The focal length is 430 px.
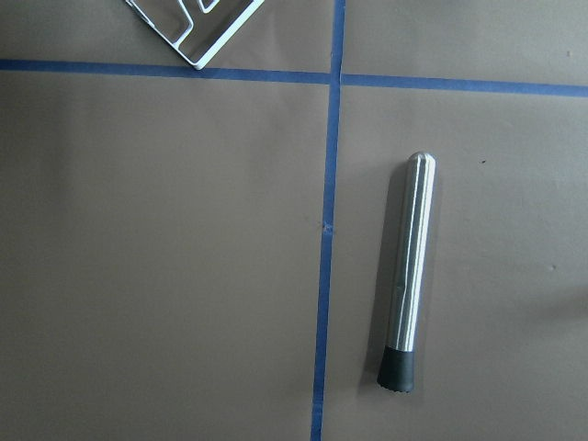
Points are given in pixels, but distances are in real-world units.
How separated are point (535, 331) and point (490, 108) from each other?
20.5 centimetres

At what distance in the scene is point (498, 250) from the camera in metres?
0.38

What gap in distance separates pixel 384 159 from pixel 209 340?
0.23m

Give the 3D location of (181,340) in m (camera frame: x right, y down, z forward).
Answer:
(-0.103, 0.107, 0.389)

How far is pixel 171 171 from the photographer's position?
0.38 metres

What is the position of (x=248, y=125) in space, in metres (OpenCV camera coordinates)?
(-0.041, -0.087, 0.380)

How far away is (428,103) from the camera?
378 mm

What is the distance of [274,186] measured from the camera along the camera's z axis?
38.3cm

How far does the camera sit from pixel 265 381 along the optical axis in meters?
0.39

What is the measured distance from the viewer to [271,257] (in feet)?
1.26

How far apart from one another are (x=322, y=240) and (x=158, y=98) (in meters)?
0.19

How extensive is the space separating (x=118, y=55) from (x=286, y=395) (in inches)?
13.39

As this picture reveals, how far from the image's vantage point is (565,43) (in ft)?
1.23

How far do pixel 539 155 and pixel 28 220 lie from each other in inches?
18.15

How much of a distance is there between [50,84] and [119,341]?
238mm

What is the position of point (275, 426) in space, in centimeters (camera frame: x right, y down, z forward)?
(-1.8, 18.7, 39.2)

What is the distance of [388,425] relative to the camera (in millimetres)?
392

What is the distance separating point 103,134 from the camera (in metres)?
0.38
